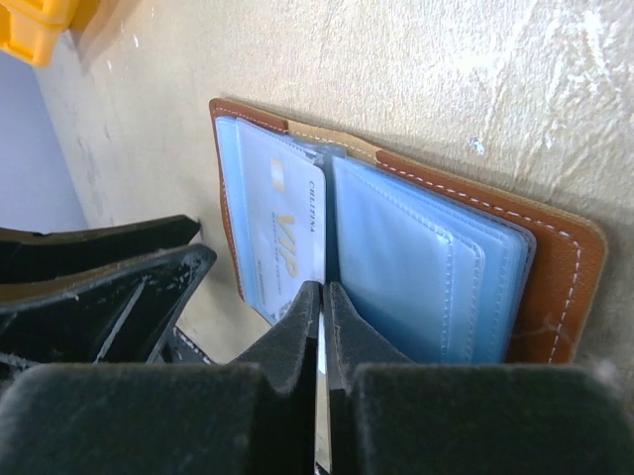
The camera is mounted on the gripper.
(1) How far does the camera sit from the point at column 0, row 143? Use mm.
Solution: 637 millimeters.
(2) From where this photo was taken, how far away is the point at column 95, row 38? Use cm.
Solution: 30.9 centimeters.
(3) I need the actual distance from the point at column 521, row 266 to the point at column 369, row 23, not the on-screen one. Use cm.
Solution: 7.1 centimeters.
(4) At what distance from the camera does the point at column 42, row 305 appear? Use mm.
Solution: 182 millimeters.
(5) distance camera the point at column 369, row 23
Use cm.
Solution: 10.9 centimeters.
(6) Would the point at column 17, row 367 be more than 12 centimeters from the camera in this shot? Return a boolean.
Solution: True
